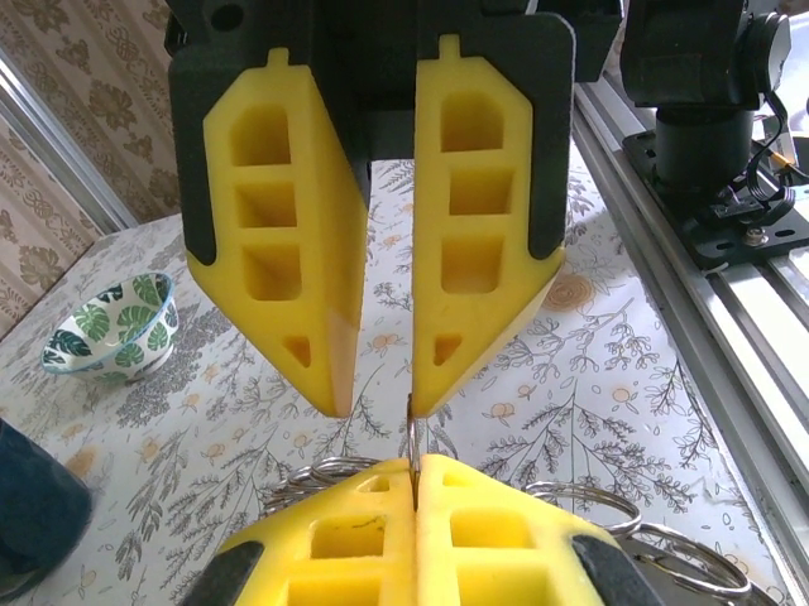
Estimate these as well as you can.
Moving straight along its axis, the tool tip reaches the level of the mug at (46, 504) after 14.9 cm.
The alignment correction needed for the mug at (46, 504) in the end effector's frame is 22.9 cm to the left and 17.4 cm down.
